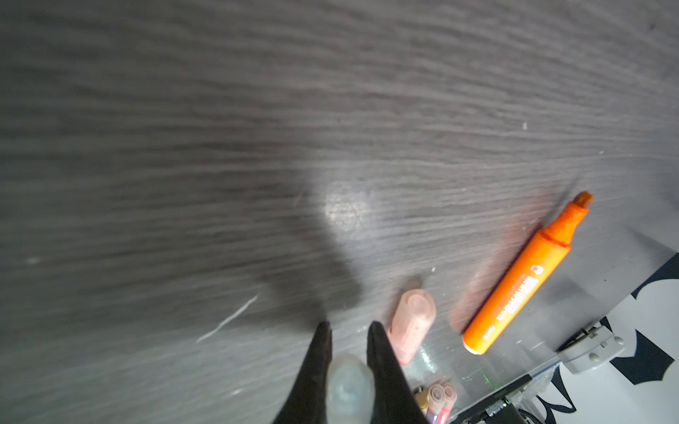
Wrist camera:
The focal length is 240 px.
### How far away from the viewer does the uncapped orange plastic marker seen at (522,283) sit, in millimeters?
Approx. 132 mm

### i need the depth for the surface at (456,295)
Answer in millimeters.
Approx. 134 mm

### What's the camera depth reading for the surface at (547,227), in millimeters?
Approx. 131 mm

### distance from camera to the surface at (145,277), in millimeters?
Approx. 57 mm

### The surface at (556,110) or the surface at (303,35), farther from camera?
The surface at (556,110)

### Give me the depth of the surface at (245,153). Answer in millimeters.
Approx. 50 mm

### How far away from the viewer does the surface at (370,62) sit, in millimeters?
Approx. 50 mm

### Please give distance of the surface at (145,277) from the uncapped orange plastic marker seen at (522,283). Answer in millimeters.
Approx. 166 mm

